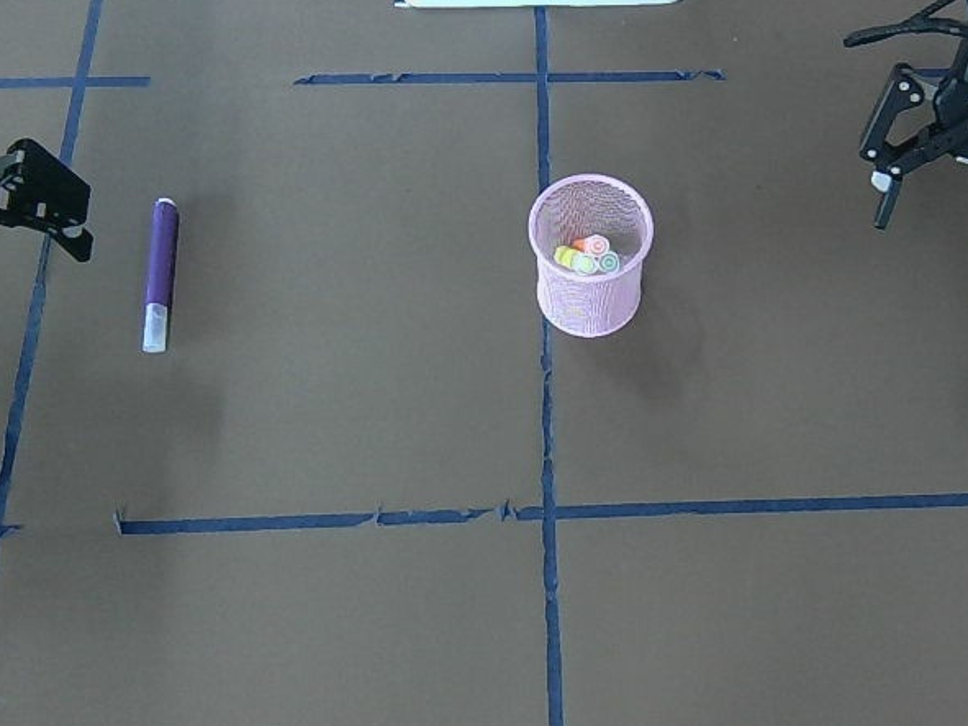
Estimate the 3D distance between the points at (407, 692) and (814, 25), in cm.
67.4
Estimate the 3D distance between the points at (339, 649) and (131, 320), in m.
0.314
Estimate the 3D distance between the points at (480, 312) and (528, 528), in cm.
18.3
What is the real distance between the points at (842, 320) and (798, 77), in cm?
24.4
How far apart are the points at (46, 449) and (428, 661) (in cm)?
32.9
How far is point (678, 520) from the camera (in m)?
0.837
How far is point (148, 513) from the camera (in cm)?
81.7
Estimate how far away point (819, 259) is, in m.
0.931
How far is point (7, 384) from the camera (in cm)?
85.5
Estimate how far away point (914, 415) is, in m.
0.881
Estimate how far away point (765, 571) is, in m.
0.820
